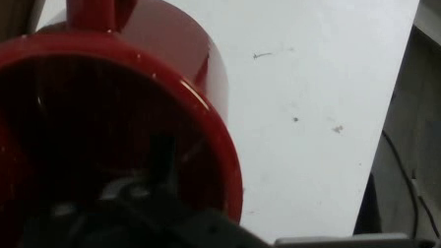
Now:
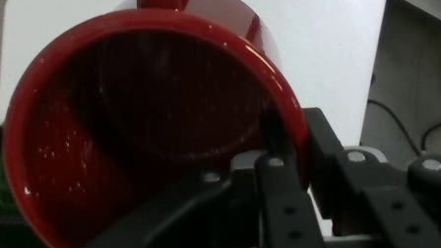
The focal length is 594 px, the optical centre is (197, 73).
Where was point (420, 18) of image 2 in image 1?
[427, 48]
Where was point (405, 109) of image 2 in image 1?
[400, 136]
